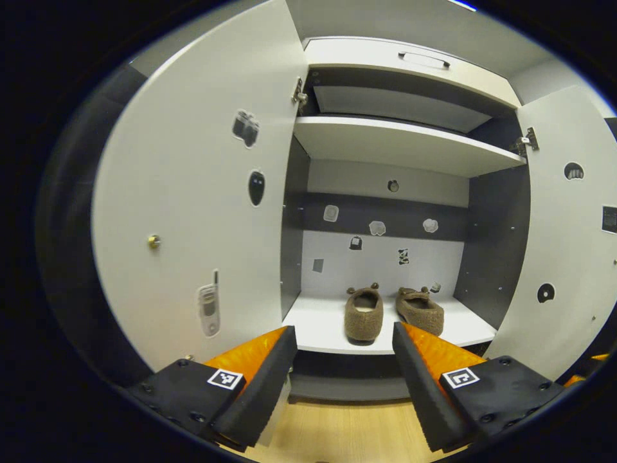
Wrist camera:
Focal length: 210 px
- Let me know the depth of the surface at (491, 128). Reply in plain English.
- In this image, the depth of the surface at (491, 128) is roughly 33.5 centimetres.
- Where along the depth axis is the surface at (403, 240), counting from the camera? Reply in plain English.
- The picture puts the surface at (403, 240) at a depth of 56.3 centimetres.
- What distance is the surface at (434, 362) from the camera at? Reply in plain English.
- Seen from the camera, the surface at (434, 362) lies at a depth of 7.4 centimetres.
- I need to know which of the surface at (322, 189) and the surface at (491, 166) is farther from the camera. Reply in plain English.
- When the surface at (322, 189) and the surface at (491, 166) are compared by camera distance, the farther is the surface at (322, 189).
